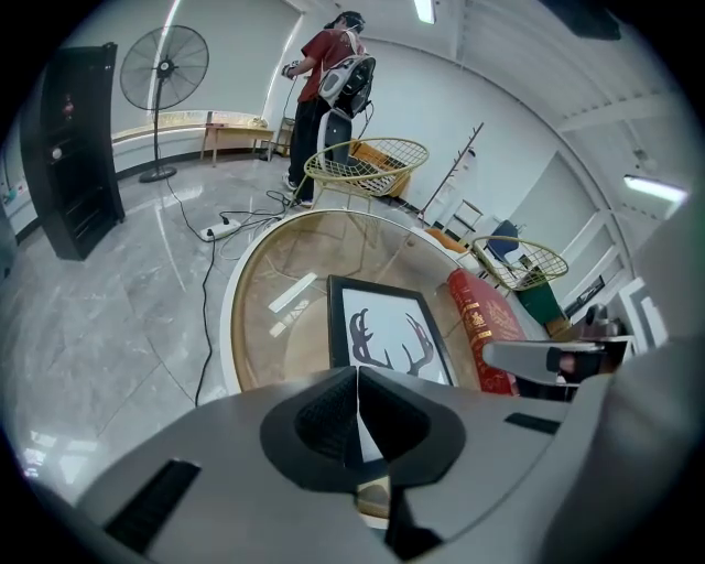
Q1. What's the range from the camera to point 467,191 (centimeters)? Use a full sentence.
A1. Along the camera's viewing axis, point 467,191 is 219.2 centimeters out.

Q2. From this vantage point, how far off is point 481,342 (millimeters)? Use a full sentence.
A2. The z-distance from the camera to point 481,342 is 212 millimeters.

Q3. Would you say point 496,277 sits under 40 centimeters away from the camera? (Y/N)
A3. N

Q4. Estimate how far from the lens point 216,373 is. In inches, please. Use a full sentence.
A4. From where the picture was taken, point 216,373 is about 15.3 inches away.

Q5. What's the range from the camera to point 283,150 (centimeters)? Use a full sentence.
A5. Measured from the camera, point 283,150 is 233.2 centimeters away.

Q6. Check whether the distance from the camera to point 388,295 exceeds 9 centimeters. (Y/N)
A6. Y

